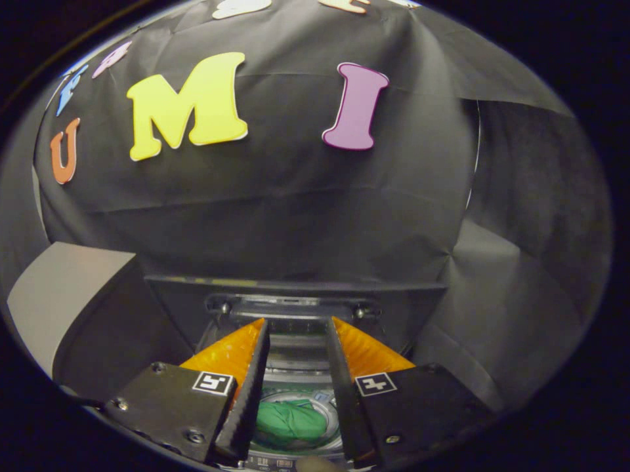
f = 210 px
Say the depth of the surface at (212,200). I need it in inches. The camera is 21.1 in from the surface at (212,200).
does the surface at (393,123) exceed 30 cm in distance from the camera Yes.
